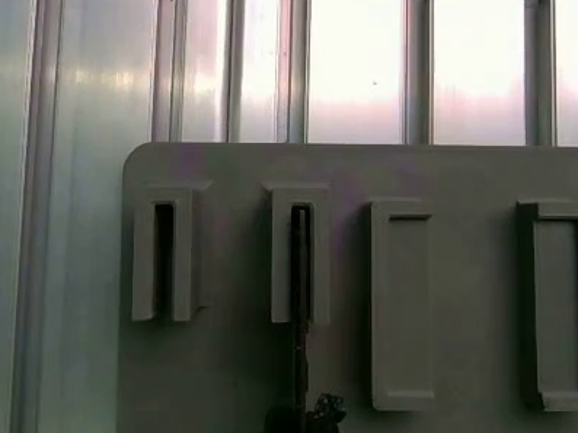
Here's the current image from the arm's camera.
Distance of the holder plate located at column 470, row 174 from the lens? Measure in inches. About 7 in.
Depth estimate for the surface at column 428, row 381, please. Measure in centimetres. 17 cm from the camera.
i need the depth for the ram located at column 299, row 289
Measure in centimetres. 15 cm or so.
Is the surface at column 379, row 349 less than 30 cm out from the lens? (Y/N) Y
